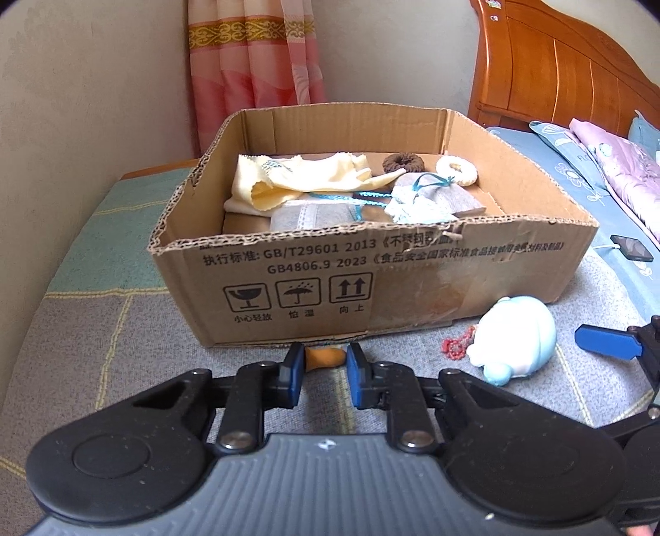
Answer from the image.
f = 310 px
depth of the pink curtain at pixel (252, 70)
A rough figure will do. 60 cm
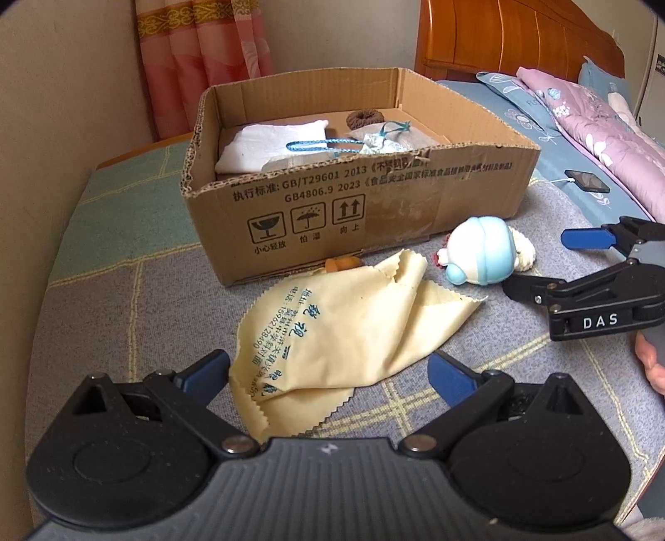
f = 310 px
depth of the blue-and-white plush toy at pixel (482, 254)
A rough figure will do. 18 cm
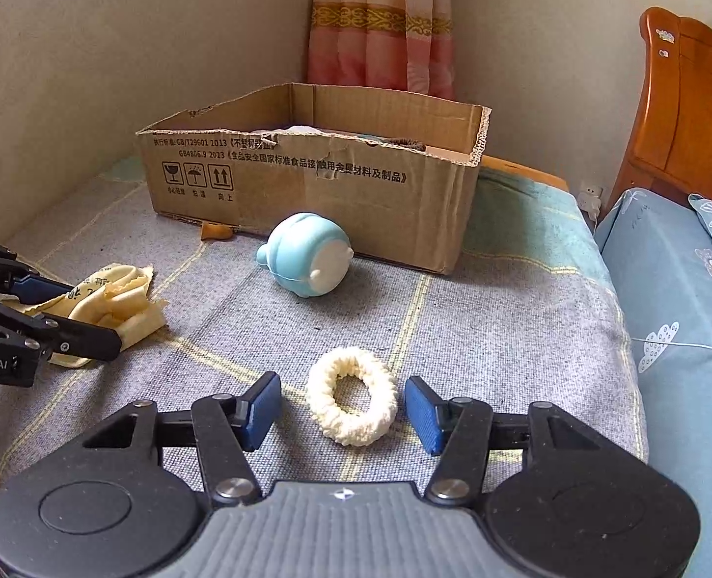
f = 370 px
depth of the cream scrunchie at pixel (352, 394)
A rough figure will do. 17 cm
